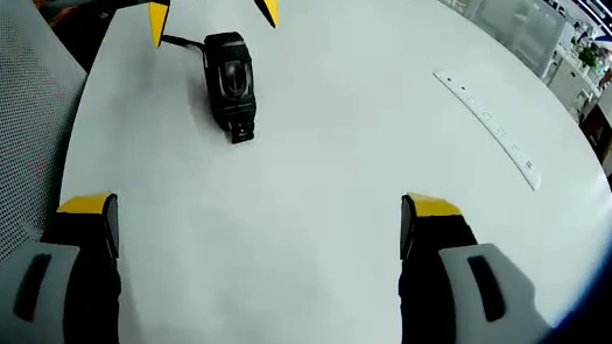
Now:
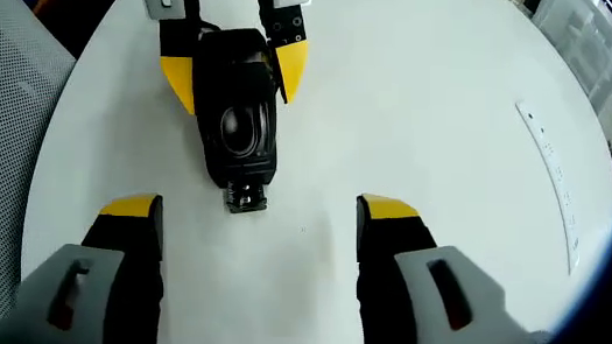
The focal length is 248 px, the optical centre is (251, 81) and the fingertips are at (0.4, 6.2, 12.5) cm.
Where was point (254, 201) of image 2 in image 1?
[246, 132]
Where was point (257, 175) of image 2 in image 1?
[245, 113]
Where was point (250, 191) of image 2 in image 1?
[242, 126]
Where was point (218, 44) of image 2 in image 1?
[212, 37]
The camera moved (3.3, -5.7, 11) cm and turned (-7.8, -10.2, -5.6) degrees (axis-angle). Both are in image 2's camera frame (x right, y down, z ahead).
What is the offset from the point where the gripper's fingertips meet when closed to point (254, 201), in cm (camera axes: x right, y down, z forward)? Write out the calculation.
In image 1: (246, 132)
Lens distortion: too large to triangulate
Depth by eye ≈ 14.3 cm
Right of the camera ≈ 0.2 cm
Down from the camera ≈ 7.5 cm
From the fingertips = (right, down, depth) - fingertips = (0.2, 7.5, 14.3) - (0.4, 6.2, 12.5) = (-0.2, 1.3, 1.8) cm
Would the fingertips close on that exact spot? no
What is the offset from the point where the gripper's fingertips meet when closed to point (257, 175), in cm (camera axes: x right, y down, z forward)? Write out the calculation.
In image 1: (245, 113)
Lens distortion: small
With the camera's turn undone = (245, 113) rotated by (7.8, 10.2, 5.6) degrees = (288, 81)
Parallax in y = 81 - 175 = -94 px
Pixels from centre = 81 - 81 = 0 px
Depth = (focal length · move down - pixels from centre · move ahead) / parallax = (248 · (-5.7) - 0 · 11) / (-94) = (-1413.6 - 0) / (-94) = -1413.6 / (-94) = 15.0 cm
Right of the camera ≈ 0.3 cm
Down from the camera ≈ 6.0 cm
From the fingertips = (right, down, depth) - fingertips = (0.3, 6.0, 15.0) - (0.4, 6.2, 12.5) = (-0.1, -0.2, 2.5) cm
Would the fingertips close on that exact spot? no
